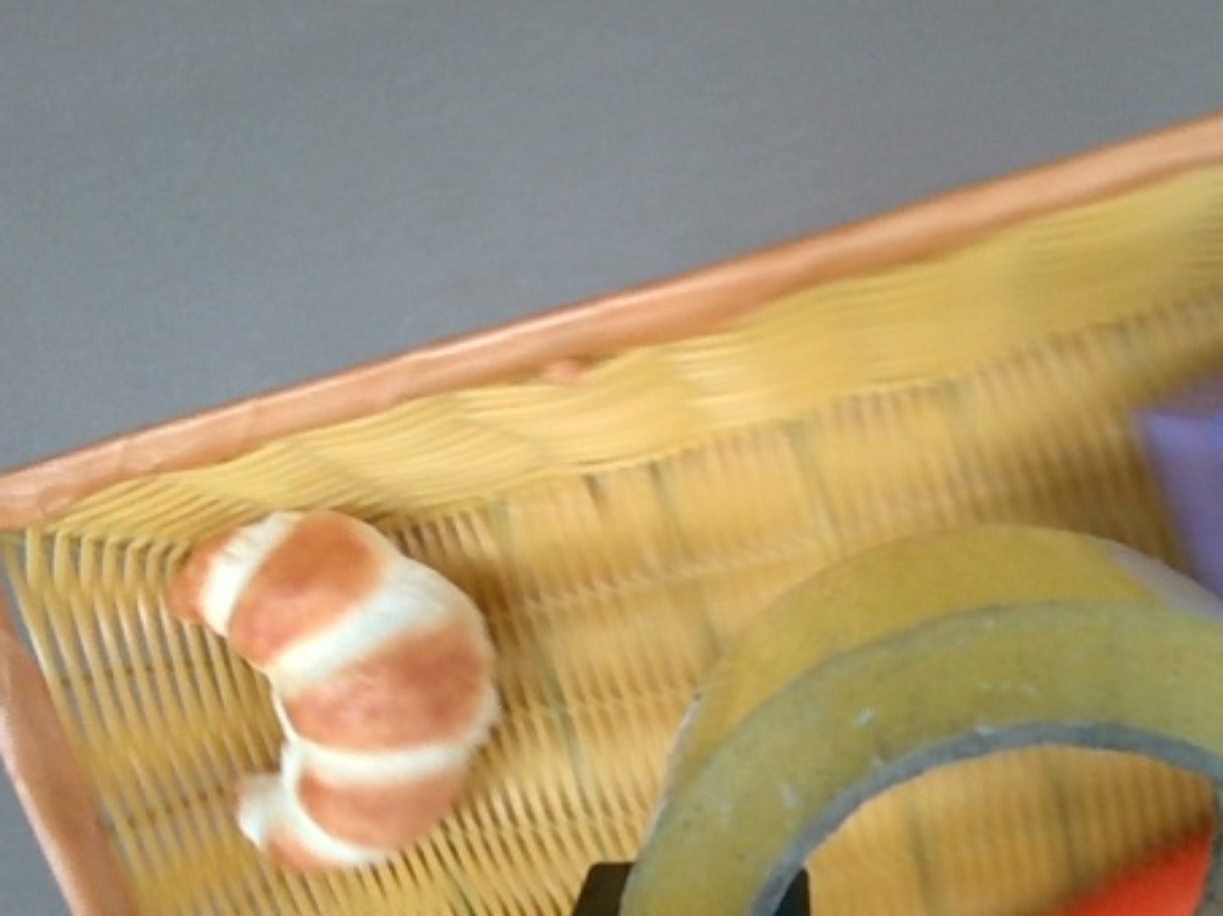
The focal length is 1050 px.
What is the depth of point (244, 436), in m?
0.240
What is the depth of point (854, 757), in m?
0.124
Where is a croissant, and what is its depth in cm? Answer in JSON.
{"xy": [346, 679], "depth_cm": 25.8}
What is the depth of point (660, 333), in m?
0.233
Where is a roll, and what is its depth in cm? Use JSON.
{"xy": [1075, 830], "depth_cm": 30.5}
